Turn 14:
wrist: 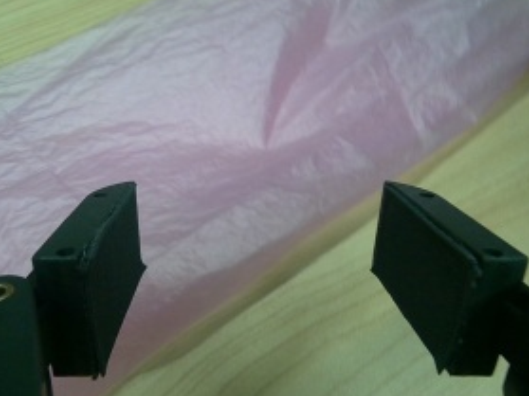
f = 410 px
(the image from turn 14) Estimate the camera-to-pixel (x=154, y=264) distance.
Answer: 13.3 centimeters
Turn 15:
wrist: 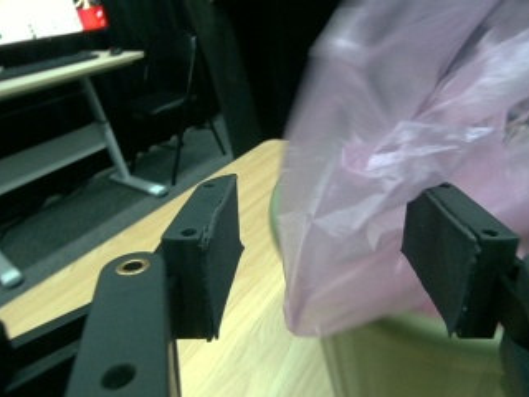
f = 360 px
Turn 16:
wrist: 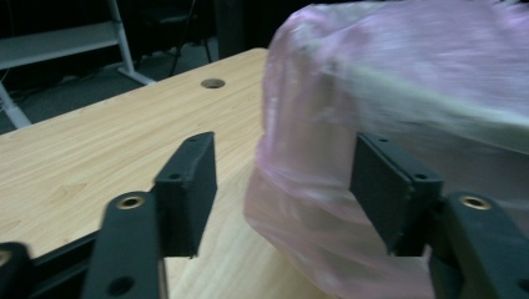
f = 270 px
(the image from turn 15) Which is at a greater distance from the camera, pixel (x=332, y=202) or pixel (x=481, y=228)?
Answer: pixel (x=332, y=202)
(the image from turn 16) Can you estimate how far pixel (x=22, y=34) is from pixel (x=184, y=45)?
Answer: 118.2 centimeters
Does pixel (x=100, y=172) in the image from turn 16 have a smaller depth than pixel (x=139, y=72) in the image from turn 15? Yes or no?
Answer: yes
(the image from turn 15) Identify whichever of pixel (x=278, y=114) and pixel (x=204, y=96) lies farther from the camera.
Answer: pixel (x=204, y=96)
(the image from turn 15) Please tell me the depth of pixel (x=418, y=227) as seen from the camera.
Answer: 9.4 centimeters
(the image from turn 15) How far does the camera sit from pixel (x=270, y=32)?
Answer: 146.3 centimeters
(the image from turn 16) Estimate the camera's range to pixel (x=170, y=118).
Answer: 44.2 centimeters
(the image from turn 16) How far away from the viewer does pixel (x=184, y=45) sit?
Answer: 249.4 centimeters
